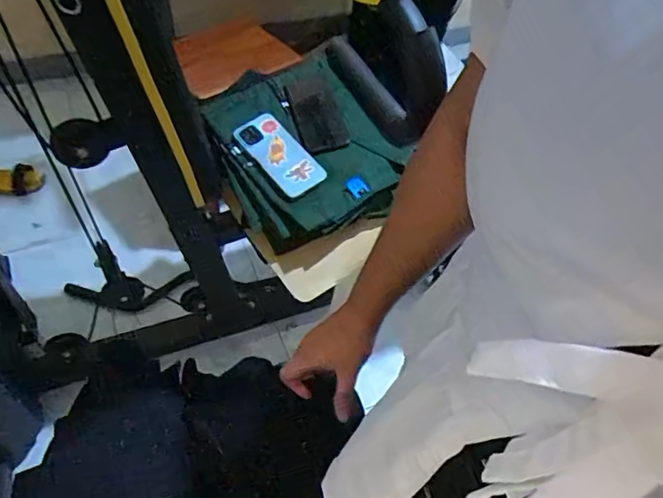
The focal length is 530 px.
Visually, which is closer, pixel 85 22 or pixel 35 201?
pixel 85 22

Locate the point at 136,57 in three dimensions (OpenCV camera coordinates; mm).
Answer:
(-241, -236, 657)

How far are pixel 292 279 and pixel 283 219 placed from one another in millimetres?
102

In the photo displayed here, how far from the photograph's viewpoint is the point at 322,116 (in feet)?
3.23

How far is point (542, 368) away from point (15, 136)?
6.748ft

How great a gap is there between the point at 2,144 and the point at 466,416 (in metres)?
1.99

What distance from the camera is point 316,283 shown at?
882 millimetres

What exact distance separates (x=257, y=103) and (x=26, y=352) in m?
0.78

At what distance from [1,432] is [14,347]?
183 millimetres

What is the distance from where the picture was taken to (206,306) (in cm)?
133.7

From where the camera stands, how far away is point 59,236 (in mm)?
1662

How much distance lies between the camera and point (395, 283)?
559 mm

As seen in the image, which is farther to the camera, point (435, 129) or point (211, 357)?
point (211, 357)

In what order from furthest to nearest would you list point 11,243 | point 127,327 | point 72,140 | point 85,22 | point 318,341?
point 11,243
point 127,327
point 72,140
point 85,22
point 318,341

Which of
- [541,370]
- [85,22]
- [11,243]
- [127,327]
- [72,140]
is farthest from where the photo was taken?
[11,243]

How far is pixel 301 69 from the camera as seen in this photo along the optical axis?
38.14 inches

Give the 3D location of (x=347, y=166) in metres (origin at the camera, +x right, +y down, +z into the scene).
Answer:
(0.027, -0.137, 0.882)

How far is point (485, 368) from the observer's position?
156 millimetres

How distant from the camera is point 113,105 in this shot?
2.708 ft

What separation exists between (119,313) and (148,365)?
0.545 ft

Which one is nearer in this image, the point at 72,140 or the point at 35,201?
the point at 72,140

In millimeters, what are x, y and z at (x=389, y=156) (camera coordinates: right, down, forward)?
(95, -153, 875)

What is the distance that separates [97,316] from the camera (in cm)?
137.0
